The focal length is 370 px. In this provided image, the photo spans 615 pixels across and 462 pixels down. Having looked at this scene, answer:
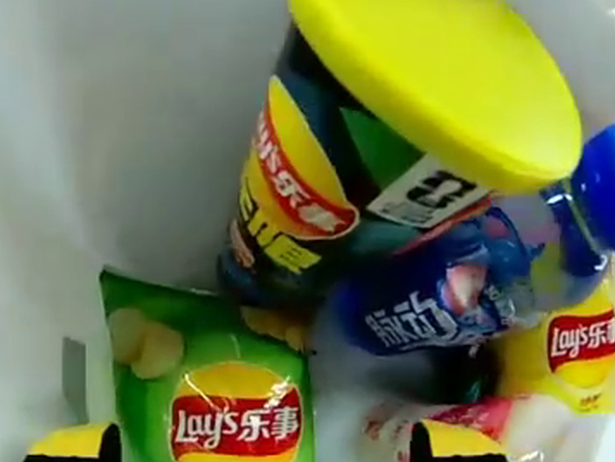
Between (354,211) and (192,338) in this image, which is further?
(192,338)

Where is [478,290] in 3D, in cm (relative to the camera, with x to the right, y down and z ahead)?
(6.3, 2.1, 12.2)

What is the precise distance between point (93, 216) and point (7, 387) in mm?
109

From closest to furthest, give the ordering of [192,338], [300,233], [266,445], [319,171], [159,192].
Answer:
1. [319,171]
2. [300,233]
3. [266,445]
4. [192,338]
5. [159,192]

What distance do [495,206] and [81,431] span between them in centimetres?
15.3

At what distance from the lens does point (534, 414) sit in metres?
0.11

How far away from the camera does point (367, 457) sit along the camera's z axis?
192mm

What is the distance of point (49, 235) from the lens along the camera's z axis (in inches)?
4.80

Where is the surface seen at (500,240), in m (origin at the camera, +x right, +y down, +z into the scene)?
(0.066, 0.002, 0.112)

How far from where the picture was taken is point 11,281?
0.09m

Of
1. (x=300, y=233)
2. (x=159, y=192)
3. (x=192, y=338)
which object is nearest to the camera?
(x=300, y=233)

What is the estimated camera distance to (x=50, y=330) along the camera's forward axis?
12.1 centimetres

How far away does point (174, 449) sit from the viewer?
0.441ft

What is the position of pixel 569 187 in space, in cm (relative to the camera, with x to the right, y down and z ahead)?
(8.2, -1.5, 9.1)

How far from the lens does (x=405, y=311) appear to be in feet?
0.54

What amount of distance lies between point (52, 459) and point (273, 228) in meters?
0.09

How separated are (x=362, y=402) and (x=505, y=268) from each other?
15.9 cm

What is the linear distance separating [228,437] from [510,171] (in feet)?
0.48

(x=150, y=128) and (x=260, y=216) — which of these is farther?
(x=150, y=128)

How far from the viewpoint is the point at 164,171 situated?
17.1cm

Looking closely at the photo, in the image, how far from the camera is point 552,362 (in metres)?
0.16

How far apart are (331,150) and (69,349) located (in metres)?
0.15

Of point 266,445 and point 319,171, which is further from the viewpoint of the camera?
point 266,445
